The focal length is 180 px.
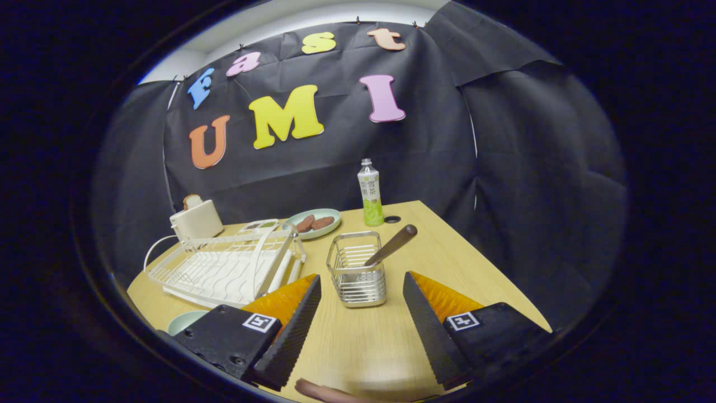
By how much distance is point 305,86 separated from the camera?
61.7 centimetres

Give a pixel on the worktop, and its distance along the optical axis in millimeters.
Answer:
(481, 263), 270 millimeters

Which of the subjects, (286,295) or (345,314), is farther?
(345,314)

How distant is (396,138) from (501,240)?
2.359 feet

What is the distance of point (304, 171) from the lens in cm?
74.5

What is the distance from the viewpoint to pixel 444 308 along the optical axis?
0.080 meters

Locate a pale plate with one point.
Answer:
[184, 322]

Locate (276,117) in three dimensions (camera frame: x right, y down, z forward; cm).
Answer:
(-39.2, -45.9, 65.3)

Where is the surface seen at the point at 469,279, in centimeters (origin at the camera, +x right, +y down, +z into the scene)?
(17.8, 14.0, 24.0)

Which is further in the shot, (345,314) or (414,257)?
(414,257)

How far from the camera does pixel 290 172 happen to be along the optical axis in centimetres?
74.0

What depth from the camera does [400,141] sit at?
73.6cm

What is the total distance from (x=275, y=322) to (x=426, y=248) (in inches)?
14.13

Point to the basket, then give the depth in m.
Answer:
[357,268], 0.202 m

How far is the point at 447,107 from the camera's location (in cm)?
67.5

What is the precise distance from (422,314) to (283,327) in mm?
81

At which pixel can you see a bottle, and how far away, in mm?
(370, 193), 497 mm

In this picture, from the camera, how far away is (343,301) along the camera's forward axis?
0.222 m

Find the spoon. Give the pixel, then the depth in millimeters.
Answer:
[391,245], 171 millimeters

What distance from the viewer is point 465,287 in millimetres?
223

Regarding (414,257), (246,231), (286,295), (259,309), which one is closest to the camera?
(259,309)

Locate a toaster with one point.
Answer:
[196,219]

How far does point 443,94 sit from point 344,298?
0.988 meters
